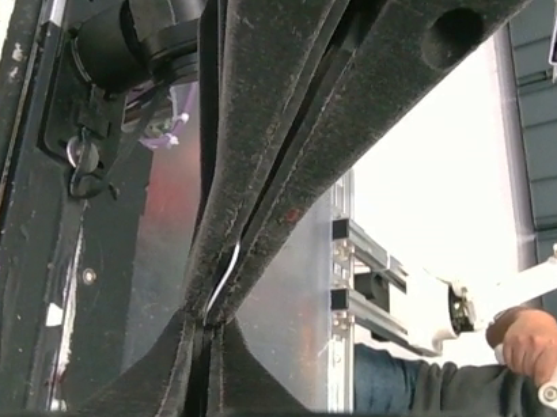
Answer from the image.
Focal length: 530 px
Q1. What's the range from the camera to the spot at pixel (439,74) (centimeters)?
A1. 8.6 centimeters

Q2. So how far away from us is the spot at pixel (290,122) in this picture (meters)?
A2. 0.094 meters

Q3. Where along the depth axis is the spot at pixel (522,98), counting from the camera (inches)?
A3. 96.6 inches

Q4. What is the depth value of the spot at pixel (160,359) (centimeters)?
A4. 9.9 centimeters

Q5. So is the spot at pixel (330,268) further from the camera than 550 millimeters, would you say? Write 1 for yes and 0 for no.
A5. 1

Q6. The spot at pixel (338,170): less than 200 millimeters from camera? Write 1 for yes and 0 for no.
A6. 1

